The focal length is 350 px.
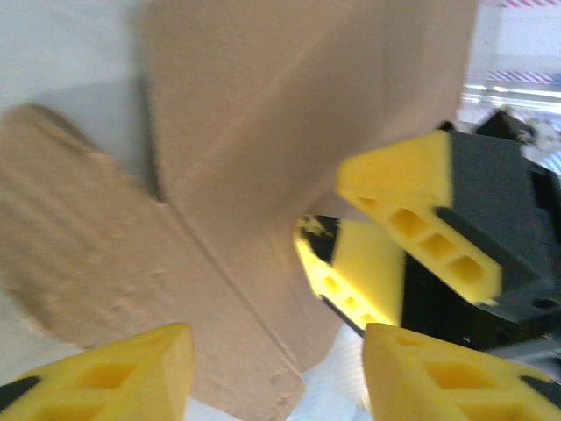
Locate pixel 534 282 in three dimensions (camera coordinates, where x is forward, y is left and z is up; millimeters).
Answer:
(95, -72, -20)

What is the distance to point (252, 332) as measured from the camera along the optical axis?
0.169m

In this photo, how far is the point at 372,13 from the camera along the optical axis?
6.62 inches

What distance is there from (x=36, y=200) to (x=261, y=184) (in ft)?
0.260

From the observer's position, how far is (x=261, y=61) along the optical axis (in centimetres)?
11.6

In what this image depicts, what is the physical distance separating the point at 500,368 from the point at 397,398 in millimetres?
21

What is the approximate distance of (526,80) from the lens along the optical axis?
532mm

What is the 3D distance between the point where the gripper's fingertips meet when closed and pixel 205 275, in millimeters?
45

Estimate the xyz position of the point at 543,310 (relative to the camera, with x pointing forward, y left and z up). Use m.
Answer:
(0.104, -0.082, -0.030)

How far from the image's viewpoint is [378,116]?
0.215 m

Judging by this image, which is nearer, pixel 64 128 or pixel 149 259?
pixel 64 128

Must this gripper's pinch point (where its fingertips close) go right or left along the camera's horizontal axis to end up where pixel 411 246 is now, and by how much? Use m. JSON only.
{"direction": "right", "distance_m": 0.045}

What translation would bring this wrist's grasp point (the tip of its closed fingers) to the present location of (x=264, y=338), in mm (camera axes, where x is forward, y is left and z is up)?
(88, 7, -32)

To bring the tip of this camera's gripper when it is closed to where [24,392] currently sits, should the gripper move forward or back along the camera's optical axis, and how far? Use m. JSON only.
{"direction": "back", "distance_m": 0.034}

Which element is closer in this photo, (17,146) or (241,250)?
(17,146)

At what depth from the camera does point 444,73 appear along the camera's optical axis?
310 millimetres

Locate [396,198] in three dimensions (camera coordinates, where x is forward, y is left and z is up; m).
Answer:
(0.108, -0.038, 0.004)

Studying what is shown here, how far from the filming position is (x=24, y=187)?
7.1 cm

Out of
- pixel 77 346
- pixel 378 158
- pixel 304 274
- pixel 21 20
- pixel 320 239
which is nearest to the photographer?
pixel 21 20

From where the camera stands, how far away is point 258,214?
142 mm

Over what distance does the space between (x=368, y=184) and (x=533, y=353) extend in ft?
0.259

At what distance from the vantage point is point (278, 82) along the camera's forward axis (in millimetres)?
127

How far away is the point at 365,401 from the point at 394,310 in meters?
0.439

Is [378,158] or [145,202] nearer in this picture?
[145,202]

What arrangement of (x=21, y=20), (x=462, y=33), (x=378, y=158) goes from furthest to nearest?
(x=462, y=33), (x=378, y=158), (x=21, y=20)

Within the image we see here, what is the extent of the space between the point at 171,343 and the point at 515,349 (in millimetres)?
116

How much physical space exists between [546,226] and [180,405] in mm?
126
